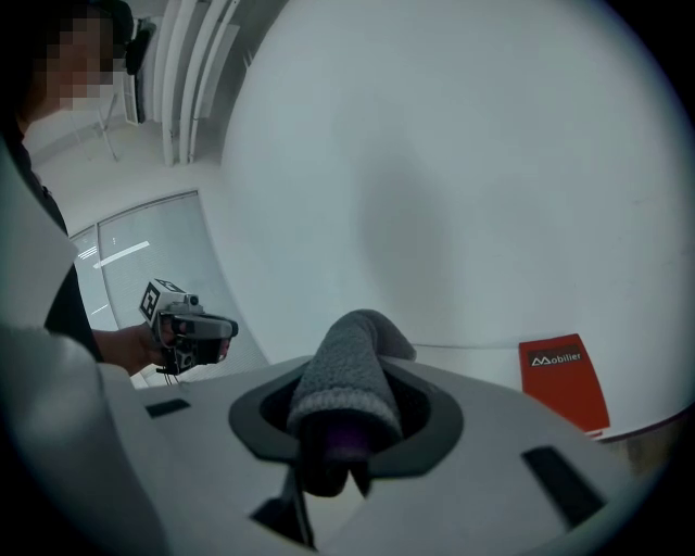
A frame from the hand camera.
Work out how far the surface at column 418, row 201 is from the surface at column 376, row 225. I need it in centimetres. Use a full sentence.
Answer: Measured point to point, the surface at column 418, row 201 and the surface at column 376, row 225 are 14.4 centimetres apart.
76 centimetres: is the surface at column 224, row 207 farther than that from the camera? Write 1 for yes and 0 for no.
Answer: 1
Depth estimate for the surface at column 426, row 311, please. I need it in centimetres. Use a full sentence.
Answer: Judging by eye, the surface at column 426, row 311 is 47.2 centimetres from the camera.
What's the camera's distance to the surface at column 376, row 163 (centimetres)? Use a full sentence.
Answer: The scene depth at the surface at column 376, row 163 is 40.0 centimetres.
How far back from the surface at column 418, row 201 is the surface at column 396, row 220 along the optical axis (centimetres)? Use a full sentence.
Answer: Seen from the camera, the surface at column 396, row 220 lies further off than the surface at column 418, row 201 by about 5.8 centimetres.
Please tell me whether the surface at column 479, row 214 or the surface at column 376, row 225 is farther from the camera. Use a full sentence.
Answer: Between the surface at column 479, row 214 and the surface at column 376, row 225, the one lying at greater depth is the surface at column 376, row 225.
